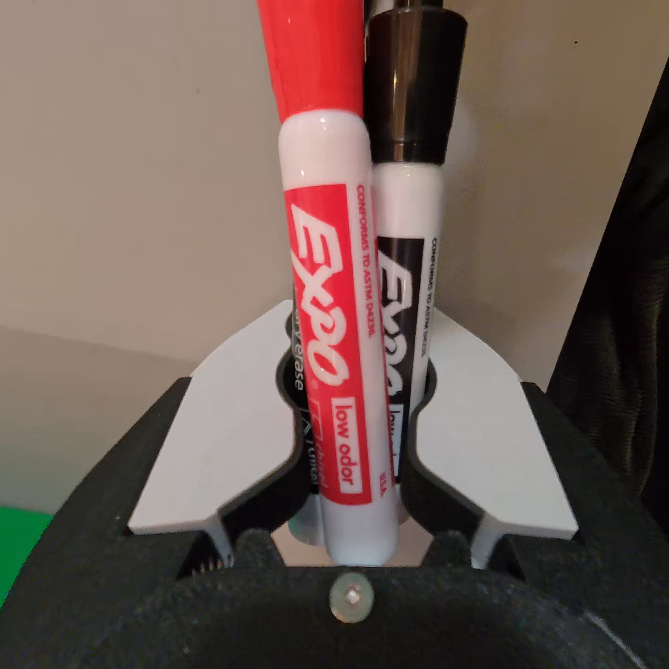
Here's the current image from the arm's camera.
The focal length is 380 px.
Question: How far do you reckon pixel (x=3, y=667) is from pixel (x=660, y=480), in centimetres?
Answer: 28.1

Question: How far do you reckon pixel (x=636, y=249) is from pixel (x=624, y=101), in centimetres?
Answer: 9.2

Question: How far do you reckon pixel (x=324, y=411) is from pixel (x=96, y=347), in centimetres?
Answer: 13.3

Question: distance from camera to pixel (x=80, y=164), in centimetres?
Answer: 15.0

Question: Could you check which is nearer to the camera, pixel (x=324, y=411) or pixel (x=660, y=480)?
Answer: pixel (x=324, y=411)

